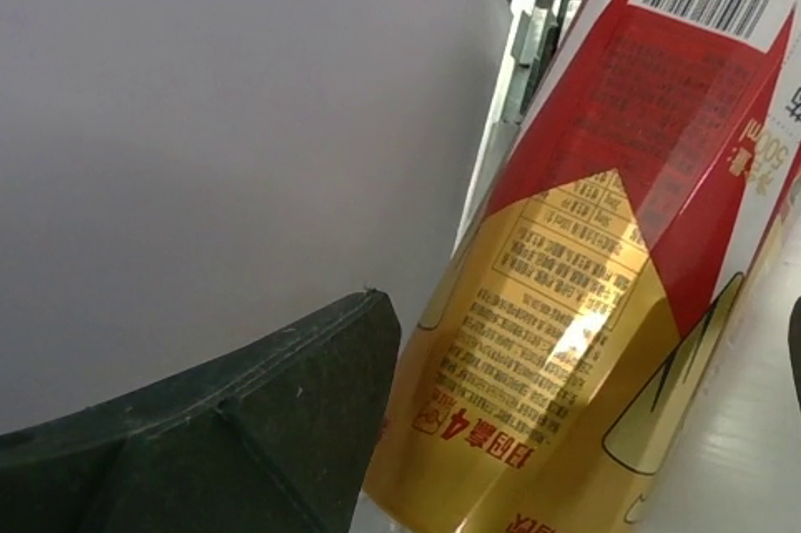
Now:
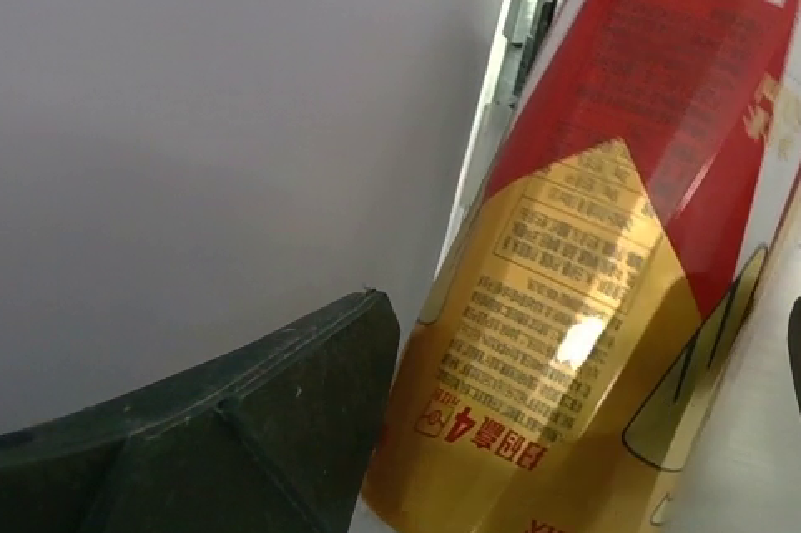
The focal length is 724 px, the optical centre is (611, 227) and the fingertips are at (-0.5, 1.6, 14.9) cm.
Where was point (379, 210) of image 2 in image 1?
[389, 220]
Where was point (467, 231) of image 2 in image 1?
[468, 246]
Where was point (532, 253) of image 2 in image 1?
[528, 270]
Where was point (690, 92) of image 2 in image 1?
[679, 129]
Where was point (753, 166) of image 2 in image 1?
[734, 200]
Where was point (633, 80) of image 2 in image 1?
[628, 115]
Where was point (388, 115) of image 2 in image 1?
[399, 132]
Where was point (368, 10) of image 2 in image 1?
[383, 36]
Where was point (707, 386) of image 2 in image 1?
[682, 398]
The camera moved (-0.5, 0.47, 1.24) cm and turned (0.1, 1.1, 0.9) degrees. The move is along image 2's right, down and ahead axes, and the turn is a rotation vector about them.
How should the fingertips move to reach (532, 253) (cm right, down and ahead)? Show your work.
Match in image 1: (528, 270)
Lens distortion: small
With the camera's turn undone = (528, 270) rotated by (-0.1, -1.1, -0.9) degrees = (515, 273)
Parallax in y = 273 − 253 = 20 px
Pixels from centre = 273 − 227 = 46 px
Depth = (focal length × move down − pixels from centre × move ahead) / parallax = (724 × 0.47 − 46 × 1.24) / 20 = (340.28 − 57.04) / 20 = 283.24 / 20 = 14.2 cm
Right of the camera = (x − centre x) × depth / focal length = (532 − 611) × 14.2 / 724 = -1.5 cm
Down from the camera = (y − centre y) × depth / focal length = (253 − 227) × 14.2 / 724 = 0.5 cm
Offset = (right, down, depth) − fingertips = (-1.5, 0.5, 14.2) − (-0.5, 1.6, 14.9) = (-1.0, -1.1, -0.7) cm
Between the fingers? maybe
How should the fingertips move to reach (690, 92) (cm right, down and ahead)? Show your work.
Match in image 1: (679, 129)
Lens distortion: small
With the camera's turn undone = (679, 129) rotated by (-0.1, -1.1, -0.9) degrees = (663, 129)
Parallax in y = 129 − 92 = 37 px
Pixels from centre = 129 − 227 = -98 px
Depth = (focal length × move down − pixels from centre × move ahead) / parallax = (724 × 0.47 − (-98) × 1.24) / 37 = (340.28 − (-121.52)) / 37 = 461.8 / 37 = 12.5 cm
Right of the camera = (x − centre x) × depth / focal length = (690 − 611) × 12.5 / 724 = 1.4 cm
Down from the camera = (y − centre y) × depth / focal length = (92 − 227) × 12.5 / 724 = -2.3 cm
Offset = (right, down, depth) − fingertips = (1.4, -2.3, 12.5) − (-0.5, 1.6, 14.9) = (1.9, -3.9, -2.4) cm
Between the fingers? no
